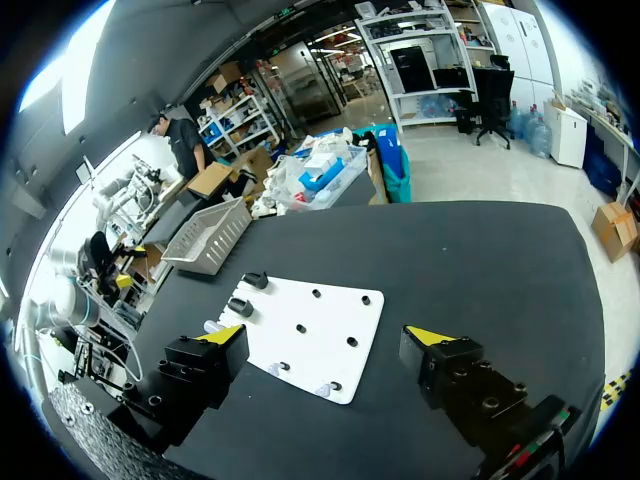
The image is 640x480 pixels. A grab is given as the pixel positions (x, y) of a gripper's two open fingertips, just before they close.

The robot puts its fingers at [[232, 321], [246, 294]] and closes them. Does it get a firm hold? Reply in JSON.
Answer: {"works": true}

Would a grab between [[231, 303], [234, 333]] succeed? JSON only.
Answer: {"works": false, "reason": "slips"}

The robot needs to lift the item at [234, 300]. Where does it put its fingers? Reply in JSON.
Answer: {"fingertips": [[239, 321], [250, 299]]}

